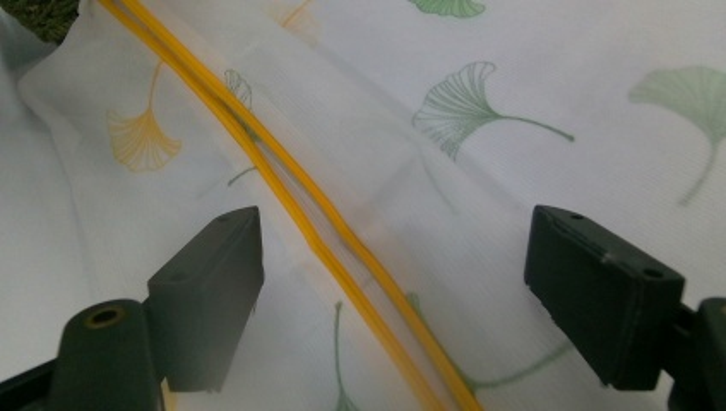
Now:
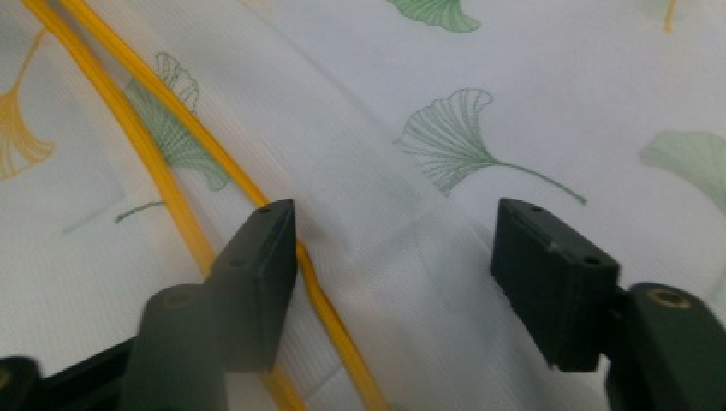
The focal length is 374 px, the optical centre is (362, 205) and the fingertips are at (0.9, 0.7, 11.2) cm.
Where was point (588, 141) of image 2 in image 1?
[580, 89]
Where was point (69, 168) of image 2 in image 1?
[193, 155]
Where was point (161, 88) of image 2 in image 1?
[229, 95]
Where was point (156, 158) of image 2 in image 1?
[244, 137]
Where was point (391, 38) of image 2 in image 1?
[410, 32]
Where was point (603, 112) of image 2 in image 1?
[595, 63]
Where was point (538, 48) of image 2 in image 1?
[537, 18]
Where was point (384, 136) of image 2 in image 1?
[402, 116]
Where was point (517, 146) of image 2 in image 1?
[517, 101]
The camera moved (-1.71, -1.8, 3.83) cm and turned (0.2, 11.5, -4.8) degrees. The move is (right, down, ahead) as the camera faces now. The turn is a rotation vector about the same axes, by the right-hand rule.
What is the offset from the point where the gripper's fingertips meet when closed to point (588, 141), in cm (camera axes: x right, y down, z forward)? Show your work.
Same point in image 1: (580, 89)
Lens distortion: small
With the camera's turn undone = (580, 89) rotated by (-0.2, -11.5, 4.8) degrees = (497, 115)
Shift in x = 497 - 588 = -91 px
Pixels from centre = 497 - 362 = 135 px
Depth = (focal length * move right - pixels from centre * move ahead) / shift = (374 * (-1.71) - 135 * 3.83) / (-91) = (-639.54 - 517.05) / (-91) = -1156.59 / (-91) = 12.7 cm
Right of the camera = (x - centre x) * depth / focal length = (588 - 362) * 12.7 / 374 = 7.7 cm
Down from the camera = (y - centre y) * depth / focal length = (141 - 205) * 12.7 / 374 = -2.2 cm
Offset = (right, down, depth) - fingertips = (7.7, -2.2, 12.7) - (0.9, 0.7, 11.2) = (6.8, -2.9, 1.5) cm
Between the fingers? no
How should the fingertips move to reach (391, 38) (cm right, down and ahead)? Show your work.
Same point in image 1: (410, 32)
Lens distortion: small
With the camera's turn undone = (410, 32) rotated by (-0.2, -11.5, 4.8) degrees = (349, 37)
Shift in x = 349 - 391 = -42 px
Pixels from centre = 349 - 362 = -13 px
Depth = (focal length * move right - pixels from centre * move ahead) / shift = (374 * (-1.71) - (-13) * 3.83) / (-42) = (-639.54 - (-49.79)) / (-42) = -589.75 / (-42) = 14.0 cm
Right of the camera = (x - centre x) * depth / focal length = (391 - 362) * 14.0 / 374 = 1.1 cm
Down from the camera = (y - centre y) * depth / focal length = (38 - 205) * 14.0 / 374 = -6.3 cm
Offset = (right, down, depth) - fingertips = (1.1, -6.3, 14.0) - (0.9, 0.7, 11.2) = (0.2, -7.0, 2.8) cm
Between the fingers? no
